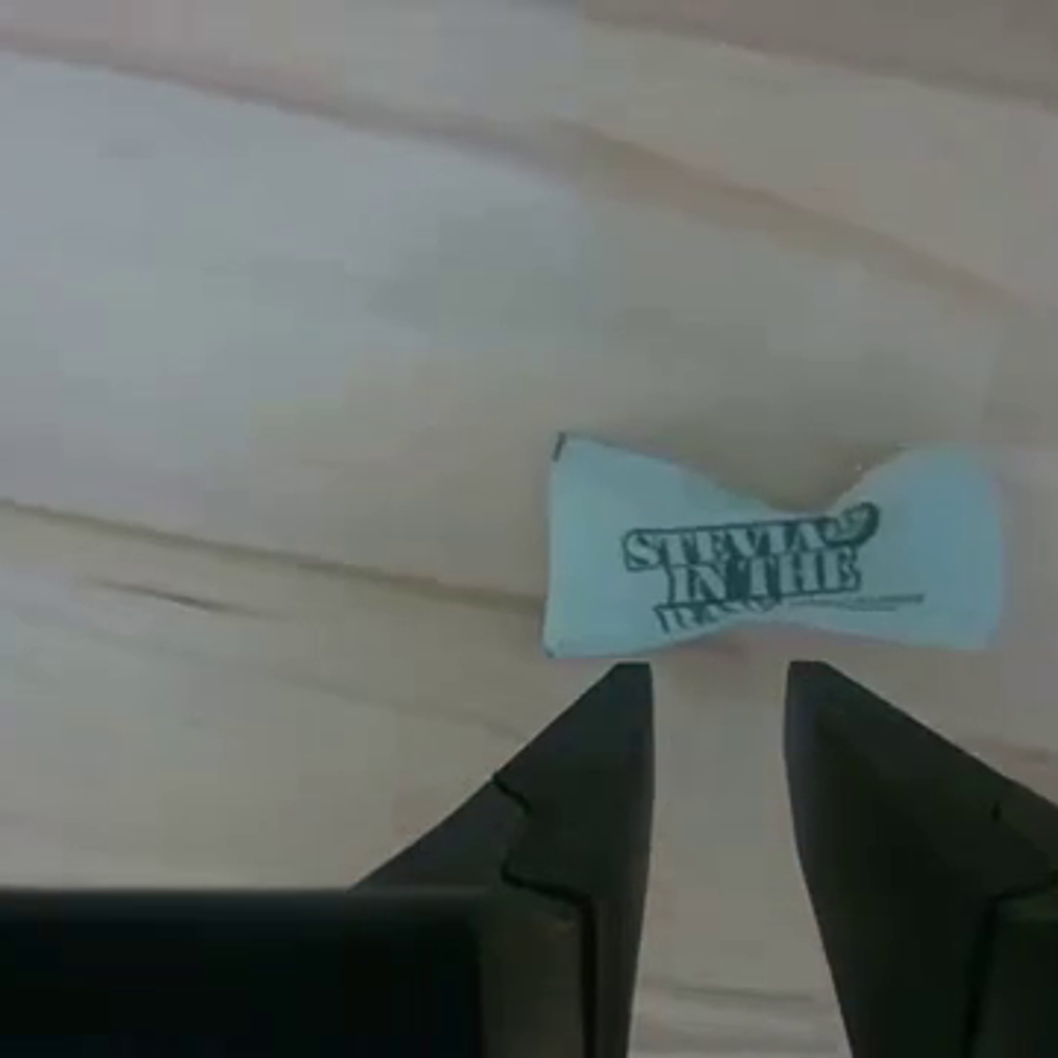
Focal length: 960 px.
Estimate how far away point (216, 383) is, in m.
0.13
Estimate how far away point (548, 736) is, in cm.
8.4
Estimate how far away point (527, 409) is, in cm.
13.2
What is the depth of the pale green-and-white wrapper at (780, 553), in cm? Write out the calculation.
Real span ~ 6.3 cm
Opposite edges: (550, 546), (1000, 560)
Apparent span = sqrt((1000 - 550)**2 + (560 - 546)**2) = 450 px
Distance = focal length * real span / apparent span = 960 * 6.3 / 450 = 13.4 cm
